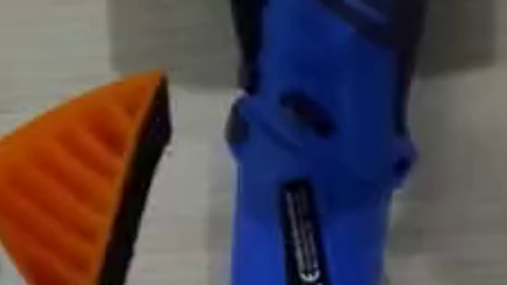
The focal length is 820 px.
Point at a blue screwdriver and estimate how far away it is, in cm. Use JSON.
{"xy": [326, 12], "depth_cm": 21.4}
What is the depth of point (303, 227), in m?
0.230
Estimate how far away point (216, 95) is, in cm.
26.2
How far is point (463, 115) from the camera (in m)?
0.266
